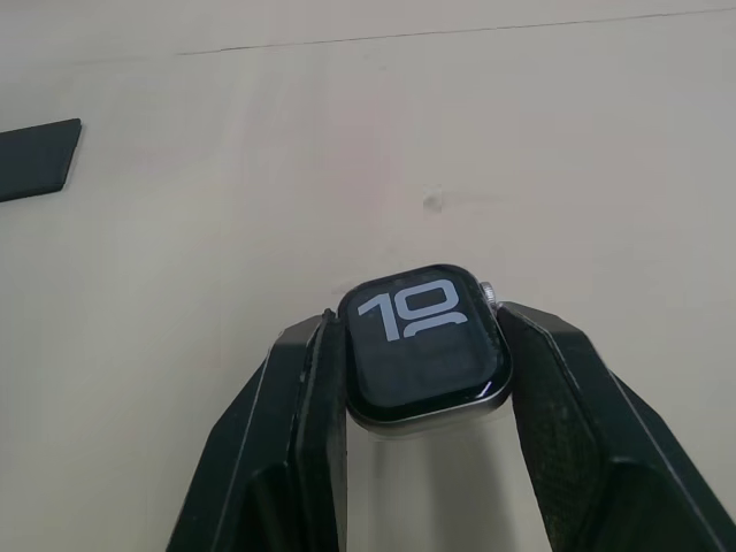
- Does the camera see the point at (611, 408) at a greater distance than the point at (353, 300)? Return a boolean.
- False
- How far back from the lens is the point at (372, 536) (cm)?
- Roughly 9.6 centimeters.
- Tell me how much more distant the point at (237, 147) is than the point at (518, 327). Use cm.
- Roughly 10.8 centimeters.
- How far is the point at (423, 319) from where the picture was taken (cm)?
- Roughly 9.5 centimeters.
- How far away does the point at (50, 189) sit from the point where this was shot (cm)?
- Roughly 18.9 centimeters.
